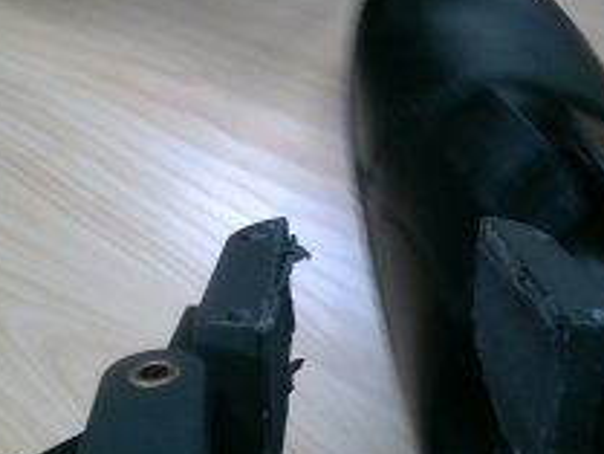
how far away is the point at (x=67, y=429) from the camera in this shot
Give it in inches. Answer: It's roughly 9 inches from the lens.
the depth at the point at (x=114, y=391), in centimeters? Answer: Somewhere near 7 centimeters.
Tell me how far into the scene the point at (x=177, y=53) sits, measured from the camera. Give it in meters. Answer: Maybe 0.31 meters.
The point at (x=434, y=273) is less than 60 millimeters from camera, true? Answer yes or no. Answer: no
